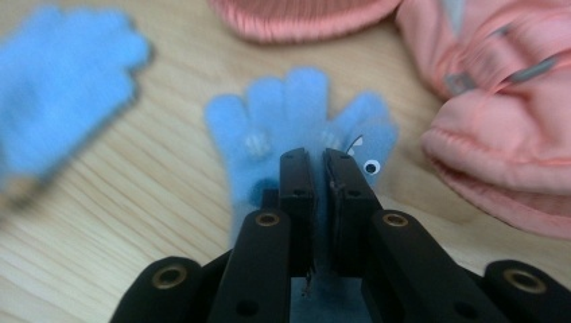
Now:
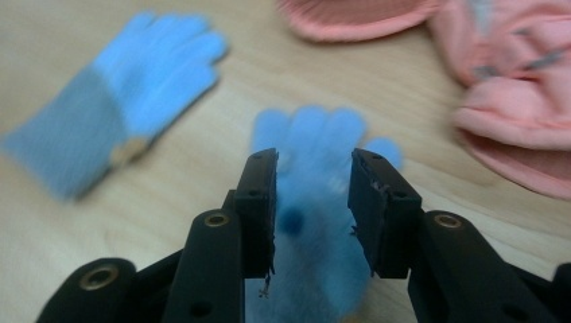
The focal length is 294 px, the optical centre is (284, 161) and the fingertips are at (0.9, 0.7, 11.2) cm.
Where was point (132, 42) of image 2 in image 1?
[31, 43]
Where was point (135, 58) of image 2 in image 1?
[31, 64]
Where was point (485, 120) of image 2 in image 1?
[458, 149]
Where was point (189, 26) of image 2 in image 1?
[107, 23]
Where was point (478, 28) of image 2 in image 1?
[451, 23]
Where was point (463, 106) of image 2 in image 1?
[433, 127]
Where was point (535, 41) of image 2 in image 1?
[520, 43]
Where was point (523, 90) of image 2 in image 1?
[506, 110]
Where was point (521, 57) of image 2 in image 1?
[503, 65]
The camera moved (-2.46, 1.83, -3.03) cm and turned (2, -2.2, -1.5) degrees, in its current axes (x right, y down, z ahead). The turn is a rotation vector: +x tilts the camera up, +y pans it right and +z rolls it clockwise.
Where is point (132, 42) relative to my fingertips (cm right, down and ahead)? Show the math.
Same point in image 1: (31, 43)
Lens distortion: small
Without the rotation = (31, 43) rotated by (-2, 2.2, 1.5) degrees = (56, 52)
Shift in x = 56 - 132 = -76 px
Pixels from centre = 56 - 284 = -228 px
Depth = (focal length × move right - pixels from centre × move ahead) / shift = (294 × (-2.46) - (-228) × (-3.03)) / (-76) = (-723.24 - 690.84) / (-76) = -1414.08 / (-76) = 18.6 cm
Right of the camera = (x - centre x) × depth / focal length = (132 - 284) × 18.6 / 294 = -9.6 cm
Down from the camera = (y - centre y) × depth / focal length = (42 - 161) × 18.6 / 294 = -7.5 cm
Offset = (right, down, depth) - fingertips = (-9.6, -7.5, 18.6) - (0.9, 0.7, 11.2) = (-10.5, -8.2, 7.4) cm
Would the fingertips close on that exact spot? no
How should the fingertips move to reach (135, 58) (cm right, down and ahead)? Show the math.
Same point in image 1: (31, 64)
Lens distortion: small
Without the rotation = (31, 64) rotated by (-2, 2.2, 1.5) degrees = (55, 72)
Shift in x = 55 - 135 = -80 px
Pixels from centre = 55 - 284 = -229 px
Depth = (focal length × move right - pixels from centre × move ahead) / shift = (294 × (-2.46) - (-229) × (-3.03)) / (-80) = (-723.24 - 693.87) / (-80) = -1417.11 / (-80) = 17.7 cm
Right of the camera ≈ -9.1 cm
Down from the camera ≈ -6.3 cm
Offset = (right, down, depth) - fingertips = (-9.1, -6.3, 17.7) - (0.9, 0.7, 11.2) = (-10.0, -7.0, 6.5) cm
Would the fingertips close on that exact spot? no
